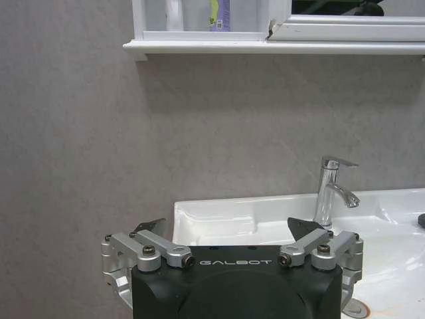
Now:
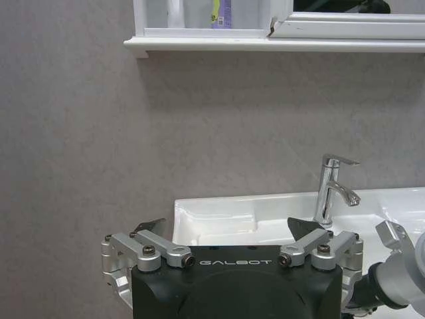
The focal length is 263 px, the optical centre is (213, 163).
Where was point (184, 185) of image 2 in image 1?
[183, 187]
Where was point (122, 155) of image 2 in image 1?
[121, 157]
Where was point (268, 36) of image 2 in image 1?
[267, 39]
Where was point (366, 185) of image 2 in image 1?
[364, 186]
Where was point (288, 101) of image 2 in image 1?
[287, 103]
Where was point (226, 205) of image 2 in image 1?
[226, 207]
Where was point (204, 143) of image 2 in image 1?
[203, 145]
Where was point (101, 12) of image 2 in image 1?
[101, 15]
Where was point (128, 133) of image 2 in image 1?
[127, 135]
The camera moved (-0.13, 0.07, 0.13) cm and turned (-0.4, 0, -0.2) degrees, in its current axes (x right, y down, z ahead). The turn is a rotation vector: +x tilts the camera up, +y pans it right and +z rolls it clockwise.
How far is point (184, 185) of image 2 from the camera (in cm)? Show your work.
Match in image 1: (183, 187)
Lens distortion: small
Corrected for the turn = (183, 187) rotated by (0.4, 0, 0.2) degrees = (183, 185)
Parallax in x = 183 − 184 = -1 px, too small to triangulate
Estimated depth ≈ 70.6 cm
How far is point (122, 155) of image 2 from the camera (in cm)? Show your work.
Match in image 1: (121, 157)
Lens distortion: small
Corrected for the turn = (121, 157) rotated by (0.4, 0, 0.2) degrees = (121, 155)
Parallax in x = 121 − 122 = -1 px, too small to triangulate
Estimated depth ≈ 67.3 cm
